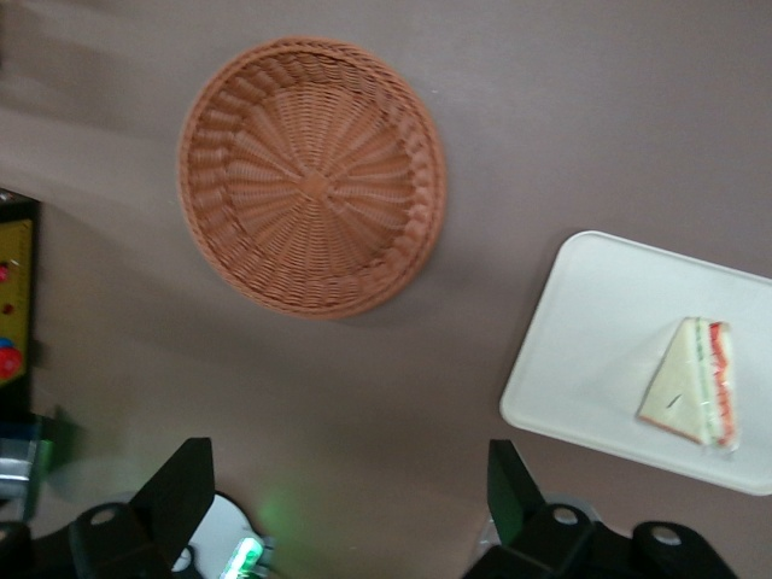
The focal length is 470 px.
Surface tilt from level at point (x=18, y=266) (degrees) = 87
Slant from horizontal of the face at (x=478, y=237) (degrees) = 0
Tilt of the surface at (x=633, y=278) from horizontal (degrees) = 0
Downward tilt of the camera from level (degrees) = 72
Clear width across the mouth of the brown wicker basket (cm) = 27
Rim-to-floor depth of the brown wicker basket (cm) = 5
